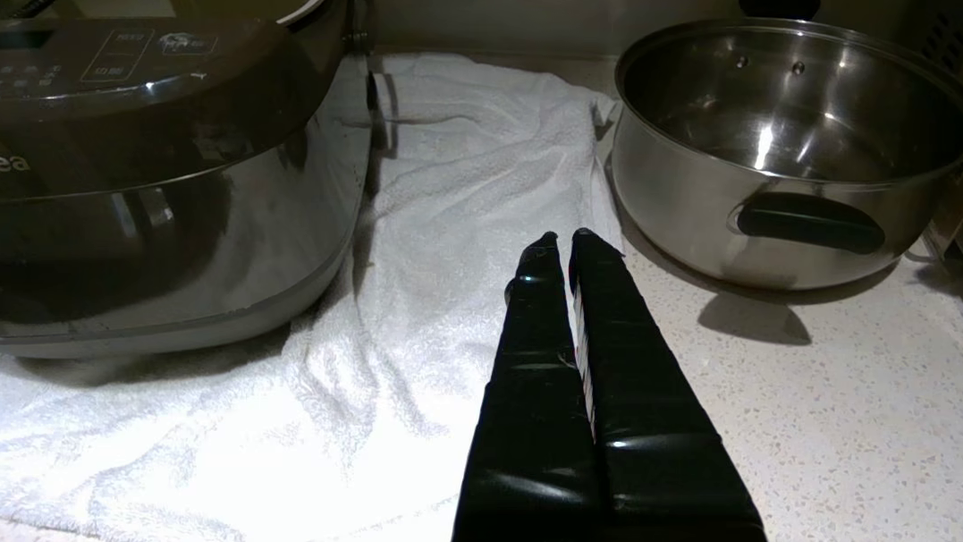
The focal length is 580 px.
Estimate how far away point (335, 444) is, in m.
0.290
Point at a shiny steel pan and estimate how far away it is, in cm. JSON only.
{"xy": [794, 139], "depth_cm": 44.6}
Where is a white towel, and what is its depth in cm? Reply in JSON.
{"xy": [454, 219], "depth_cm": 41.4}
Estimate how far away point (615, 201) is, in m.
0.433
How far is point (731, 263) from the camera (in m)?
0.347
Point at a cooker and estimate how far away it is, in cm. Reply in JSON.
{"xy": [151, 158], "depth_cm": 23.4}
